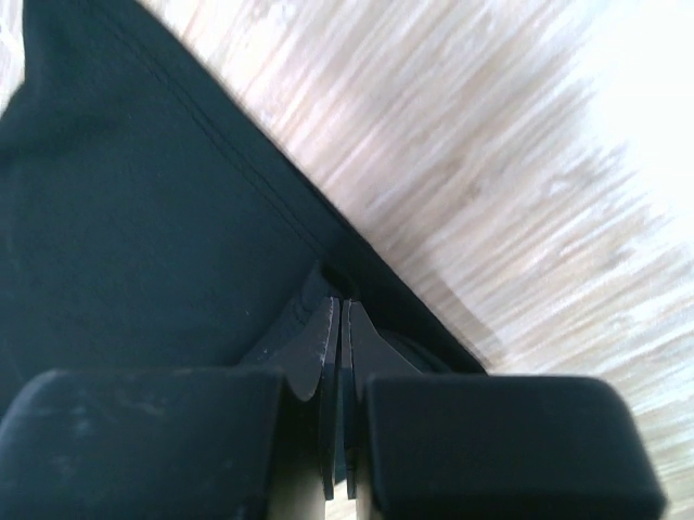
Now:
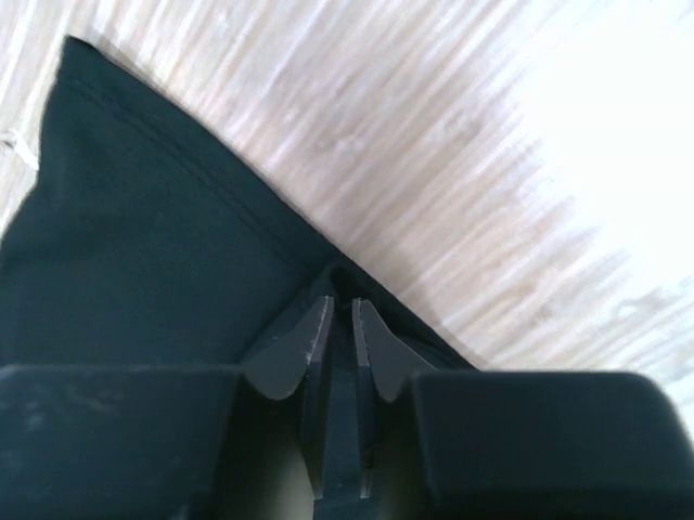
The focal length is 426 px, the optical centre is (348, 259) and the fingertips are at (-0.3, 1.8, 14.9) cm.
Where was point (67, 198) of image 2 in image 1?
[44, 94]
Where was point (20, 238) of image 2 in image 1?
[12, 134]
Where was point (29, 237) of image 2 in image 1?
[19, 133]
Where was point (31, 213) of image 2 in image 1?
[17, 110]
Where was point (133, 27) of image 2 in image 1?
out of view
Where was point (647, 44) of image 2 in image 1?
out of view
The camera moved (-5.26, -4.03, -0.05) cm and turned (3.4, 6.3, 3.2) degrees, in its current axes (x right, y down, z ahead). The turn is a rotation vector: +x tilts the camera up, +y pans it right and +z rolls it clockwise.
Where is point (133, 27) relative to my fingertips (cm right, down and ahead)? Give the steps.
Match in image 1: out of view, so can't triangulate
Estimated depth ≈ 17.8 cm
Right of the camera ≈ -9.1 cm
Down from the camera ≈ -9.8 cm
From the fingertips = (right, down, depth) - fingertips = (-9.1, -9.8, 17.8) - (-0.3, 1.8, 14.9) = (-8.8, -11.6, 2.9) cm
If I closed now, would that point be between the fingertips? no
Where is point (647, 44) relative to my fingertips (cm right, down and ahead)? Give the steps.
Match in image 1: out of view, so can't triangulate
Estimated depth ≈ 13.3 cm
Right of the camera ≈ 9.5 cm
Down from the camera ≈ -6.8 cm
From the fingertips = (right, down, depth) - fingertips = (9.5, -6.8, 13.3) - (-0.3, 1.8, 14.9) = (9.8, -8.6, -1.6) cm
If I closed now, would that point be between the fingertips? no
